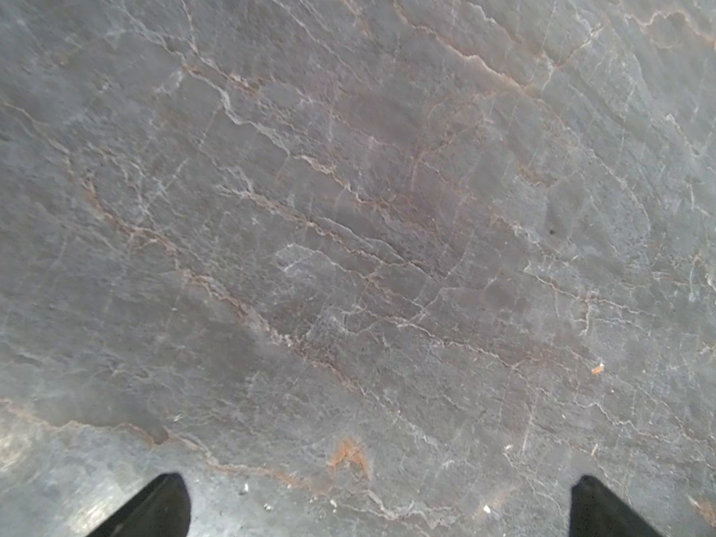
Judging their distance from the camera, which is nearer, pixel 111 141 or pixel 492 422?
pixel 111 141

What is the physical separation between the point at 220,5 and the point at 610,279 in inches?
8.56

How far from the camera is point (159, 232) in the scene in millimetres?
137

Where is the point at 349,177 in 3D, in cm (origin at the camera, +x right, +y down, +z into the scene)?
(-0.3, -3.5, 15.9)

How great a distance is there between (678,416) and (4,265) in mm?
322

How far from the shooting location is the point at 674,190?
0.732 feet

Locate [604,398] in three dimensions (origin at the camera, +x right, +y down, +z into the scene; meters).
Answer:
(0.132, 0.065, 0.200)

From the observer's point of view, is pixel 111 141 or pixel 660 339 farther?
pixel 660 339

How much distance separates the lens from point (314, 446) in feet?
0.49

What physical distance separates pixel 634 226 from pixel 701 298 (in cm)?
6.9

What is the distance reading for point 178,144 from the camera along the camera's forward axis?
0.14 metres

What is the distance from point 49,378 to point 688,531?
0.33 m

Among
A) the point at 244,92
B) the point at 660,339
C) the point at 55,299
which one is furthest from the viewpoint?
the point at 660,339

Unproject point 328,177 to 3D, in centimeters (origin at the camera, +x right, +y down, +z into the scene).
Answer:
(-1.1, -3.4, 15.7)

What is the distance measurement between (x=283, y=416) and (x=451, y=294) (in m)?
0.09

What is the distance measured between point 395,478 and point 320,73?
0.16 meters

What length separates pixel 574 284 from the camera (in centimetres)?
19.6

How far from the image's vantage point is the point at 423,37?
0.17 meters

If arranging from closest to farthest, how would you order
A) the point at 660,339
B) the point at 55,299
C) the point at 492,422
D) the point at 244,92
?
the point at 55,299
the point at 244,92
the point at 492,422
the point at 660,339

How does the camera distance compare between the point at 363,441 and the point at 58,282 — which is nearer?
the point at 58,282

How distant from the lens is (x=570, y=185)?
7.77 inches

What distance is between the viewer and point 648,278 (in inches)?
8.41

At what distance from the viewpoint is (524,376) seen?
18.4 centimetres
